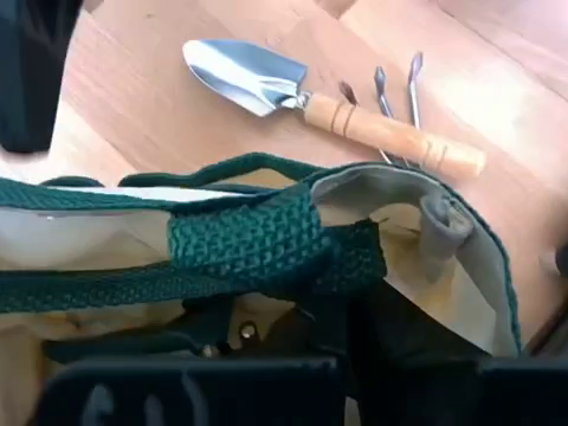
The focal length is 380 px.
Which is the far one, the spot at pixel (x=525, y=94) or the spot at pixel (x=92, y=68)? spot at pixel (x=92, y=68)
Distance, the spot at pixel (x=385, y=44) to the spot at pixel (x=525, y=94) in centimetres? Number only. 8.3
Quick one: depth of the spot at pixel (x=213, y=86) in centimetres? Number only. 21.0
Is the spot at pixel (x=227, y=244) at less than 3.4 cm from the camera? no
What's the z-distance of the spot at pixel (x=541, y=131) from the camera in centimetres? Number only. 19.7
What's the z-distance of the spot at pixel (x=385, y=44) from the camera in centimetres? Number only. 21.4
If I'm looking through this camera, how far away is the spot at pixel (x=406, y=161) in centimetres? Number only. 18.8
